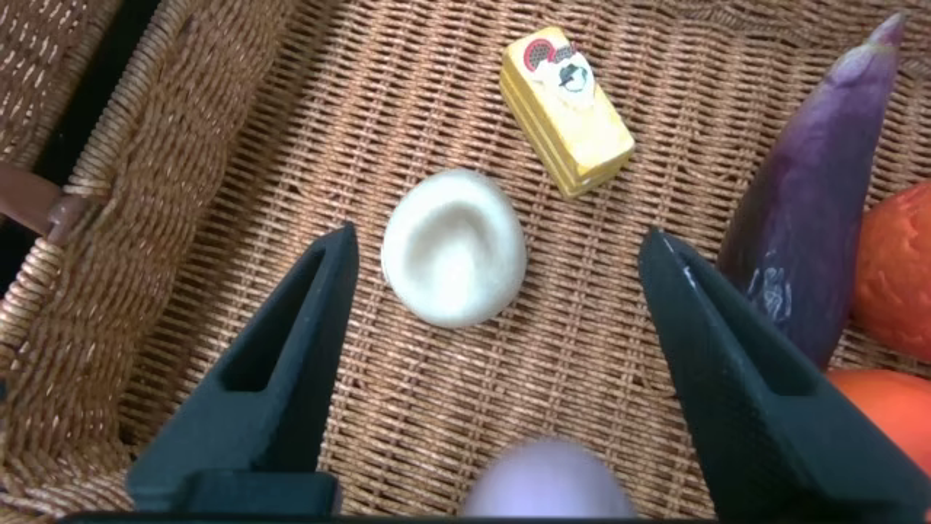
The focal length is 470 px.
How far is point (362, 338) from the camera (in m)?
0.21
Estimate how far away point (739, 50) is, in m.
0.23
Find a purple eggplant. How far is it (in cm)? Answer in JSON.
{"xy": [816, 217], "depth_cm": 17.3}
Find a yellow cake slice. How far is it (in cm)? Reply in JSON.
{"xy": [568, 114], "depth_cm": 18.5}
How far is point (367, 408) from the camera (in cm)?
20.1
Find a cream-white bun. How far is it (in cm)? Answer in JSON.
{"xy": [454, 245], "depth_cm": 18.4}
